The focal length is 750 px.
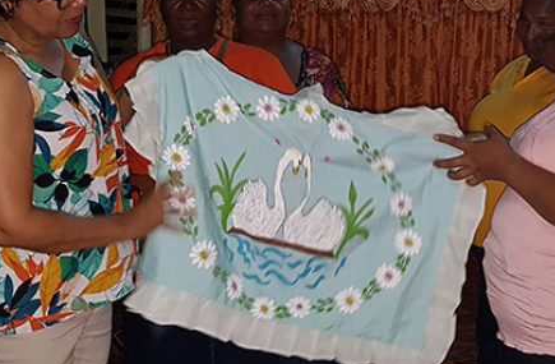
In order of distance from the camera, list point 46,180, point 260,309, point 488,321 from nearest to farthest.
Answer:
point 46,180 < point 260,309 < point 488,321

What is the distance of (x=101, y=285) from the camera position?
146 cm

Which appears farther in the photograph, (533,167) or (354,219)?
(354,219)

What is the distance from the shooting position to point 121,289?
1.51 metres

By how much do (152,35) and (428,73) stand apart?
202 cm

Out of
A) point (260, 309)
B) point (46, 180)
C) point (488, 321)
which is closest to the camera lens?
point (46, 180)

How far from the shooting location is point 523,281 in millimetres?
1482

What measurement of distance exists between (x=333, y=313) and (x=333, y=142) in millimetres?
379

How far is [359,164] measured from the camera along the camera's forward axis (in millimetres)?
1681

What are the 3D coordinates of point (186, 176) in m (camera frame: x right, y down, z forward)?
(-0.19, -0.01, 1.56)

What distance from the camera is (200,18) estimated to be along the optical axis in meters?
2.15

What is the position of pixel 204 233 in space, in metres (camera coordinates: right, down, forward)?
(-0.15, 0.11, 1.57)

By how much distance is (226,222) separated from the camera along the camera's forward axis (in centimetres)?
160

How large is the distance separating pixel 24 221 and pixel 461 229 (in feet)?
3.12

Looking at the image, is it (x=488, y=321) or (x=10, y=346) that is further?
(x=488, y=321)

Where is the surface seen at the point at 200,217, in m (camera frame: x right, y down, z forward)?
(-0.16, 0.07, 1.57)

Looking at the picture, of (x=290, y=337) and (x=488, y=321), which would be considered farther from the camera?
(x=488, y=321)

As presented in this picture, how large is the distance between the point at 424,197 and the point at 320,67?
1234 millimetres

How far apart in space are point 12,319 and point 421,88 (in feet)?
14.9

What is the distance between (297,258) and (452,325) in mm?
374

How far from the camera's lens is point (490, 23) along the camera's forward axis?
208 inches

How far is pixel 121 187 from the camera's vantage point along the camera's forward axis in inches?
60.8

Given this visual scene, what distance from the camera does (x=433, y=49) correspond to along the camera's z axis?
544 cm
